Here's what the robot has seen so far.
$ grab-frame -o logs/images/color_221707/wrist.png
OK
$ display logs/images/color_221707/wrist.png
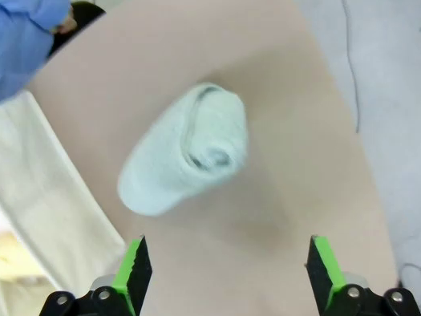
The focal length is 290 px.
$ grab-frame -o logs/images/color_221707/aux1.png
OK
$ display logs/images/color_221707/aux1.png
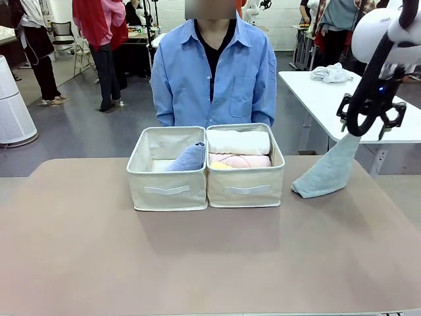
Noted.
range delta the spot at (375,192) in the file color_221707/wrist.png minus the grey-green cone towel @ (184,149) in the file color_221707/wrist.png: 20cm
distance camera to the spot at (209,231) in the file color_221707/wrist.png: 39cm
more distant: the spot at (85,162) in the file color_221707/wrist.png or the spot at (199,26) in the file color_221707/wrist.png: the spot at (85,162) in the file color_221707/wrist.png
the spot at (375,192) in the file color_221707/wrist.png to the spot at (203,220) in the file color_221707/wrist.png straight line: 24cm
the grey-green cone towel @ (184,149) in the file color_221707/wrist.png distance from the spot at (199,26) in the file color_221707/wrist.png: 21cm
